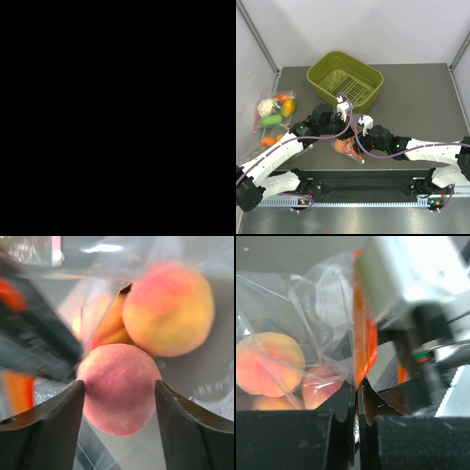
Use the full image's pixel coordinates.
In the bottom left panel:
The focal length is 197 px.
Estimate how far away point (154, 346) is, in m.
0.16
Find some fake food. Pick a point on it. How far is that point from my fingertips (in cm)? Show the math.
Where the fingertips would meet: at (119, 384), depth ≈ 14.9 cm
Fake food: at (169, 311), depth ≈ 14.8 cm
Forward = object depth - fingertip depth = 14.8 - 14.9 = -0.1 cm
Right of the fingertips ≈ 3.8 cm
Down from the fingertips ≈ -5.5 cm
Total distance = √(forward² + right² + down²) = √((-0.1)² + 3.8² + (-5.5)²) = 6.7 cm
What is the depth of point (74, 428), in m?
0.12
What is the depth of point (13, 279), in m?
0.05
